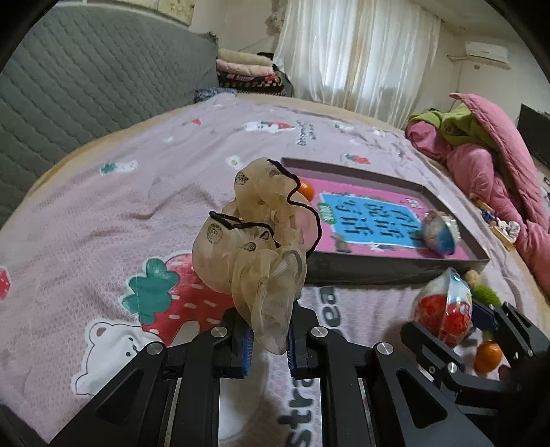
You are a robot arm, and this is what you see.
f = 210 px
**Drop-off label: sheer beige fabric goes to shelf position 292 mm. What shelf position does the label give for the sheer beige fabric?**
The label gives a shelf position of 292 mm.

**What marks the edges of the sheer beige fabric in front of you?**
The sheer fabric has black trim along its edges.

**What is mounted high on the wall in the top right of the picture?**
It is a white air conditioner.

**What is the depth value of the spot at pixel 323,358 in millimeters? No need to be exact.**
66 mm

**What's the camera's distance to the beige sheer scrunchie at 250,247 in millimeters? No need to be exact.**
93 mm

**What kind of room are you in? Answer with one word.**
Bedroom

